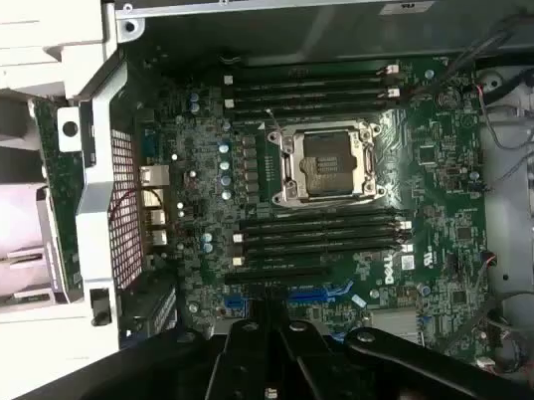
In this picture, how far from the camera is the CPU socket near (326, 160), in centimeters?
35.3 centimeters
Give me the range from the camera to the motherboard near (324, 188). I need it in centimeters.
35.3 centimeters
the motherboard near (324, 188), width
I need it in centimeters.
30.4 centimeters
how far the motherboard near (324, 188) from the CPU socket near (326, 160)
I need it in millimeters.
25 millimeters
